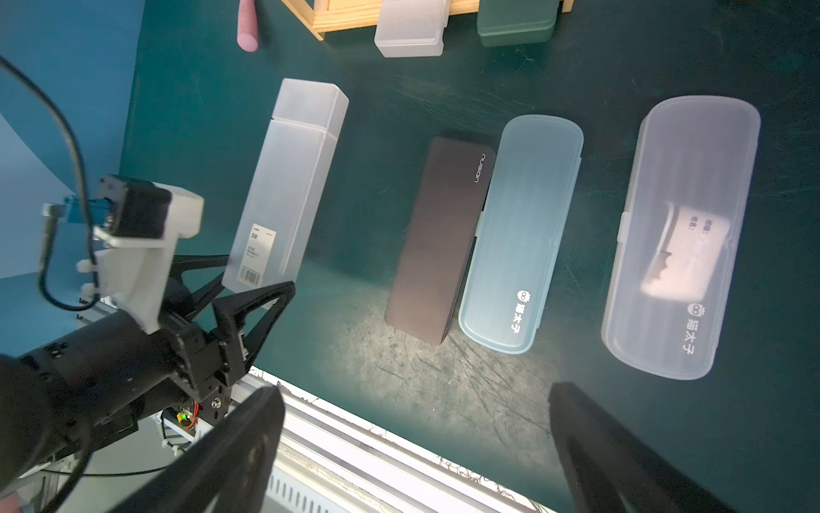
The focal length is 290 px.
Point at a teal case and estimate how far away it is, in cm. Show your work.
Position in the image: (519, 230)
Edge pixels: (479, 222), (559, 242)
Apparent size = sqrt((559 - 479)**2 + (242 - 222)**2) = 82 px
Real size ~ 7.6 cm
Depth = focal length * real size / apparent size = 290 * 7.6 / 82 = 26.9 cm
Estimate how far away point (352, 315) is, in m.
0.352
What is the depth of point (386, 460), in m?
0.328
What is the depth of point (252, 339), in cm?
24.2
